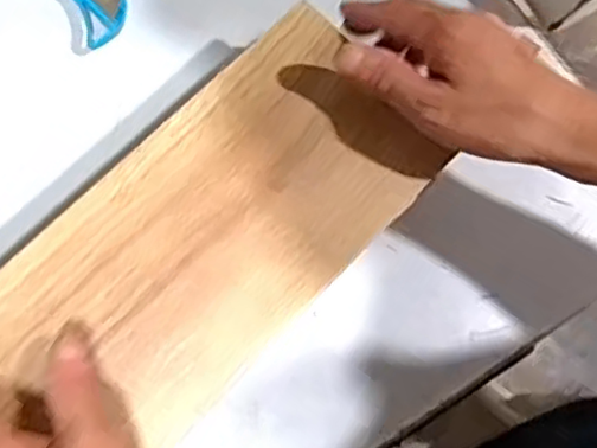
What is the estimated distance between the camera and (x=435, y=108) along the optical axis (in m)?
0.41

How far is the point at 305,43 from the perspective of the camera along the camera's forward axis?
466mm

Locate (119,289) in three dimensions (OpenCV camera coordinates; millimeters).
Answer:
(-103, 38, 437)

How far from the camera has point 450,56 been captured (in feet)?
1.33

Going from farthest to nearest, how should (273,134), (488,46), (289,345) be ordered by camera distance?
(289,345), (273,134), (488,46)

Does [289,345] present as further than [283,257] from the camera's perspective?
Yes

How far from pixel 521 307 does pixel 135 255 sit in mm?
1262

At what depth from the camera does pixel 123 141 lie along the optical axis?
0.54 m

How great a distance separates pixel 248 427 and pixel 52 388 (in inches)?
6.78

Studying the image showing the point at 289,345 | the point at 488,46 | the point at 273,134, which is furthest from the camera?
the point at 289,345

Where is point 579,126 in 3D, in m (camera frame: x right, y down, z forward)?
(0.136, -0.049, 0.397)

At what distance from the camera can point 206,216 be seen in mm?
444

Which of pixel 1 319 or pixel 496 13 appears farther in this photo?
pixel 496 13

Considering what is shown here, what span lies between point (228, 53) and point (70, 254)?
196mm

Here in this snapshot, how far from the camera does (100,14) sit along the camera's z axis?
1.734ft

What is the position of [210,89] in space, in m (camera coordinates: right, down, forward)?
(-0.053, -0.081, 0.455)

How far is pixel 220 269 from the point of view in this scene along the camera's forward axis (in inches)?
17.54

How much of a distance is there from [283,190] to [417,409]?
18.5cm

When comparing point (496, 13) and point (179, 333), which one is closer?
point (179, 333)

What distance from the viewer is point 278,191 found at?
1.482 feet

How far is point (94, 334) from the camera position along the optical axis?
43.1cm

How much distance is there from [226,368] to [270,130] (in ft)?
0.46

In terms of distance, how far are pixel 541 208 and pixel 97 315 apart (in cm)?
31.4
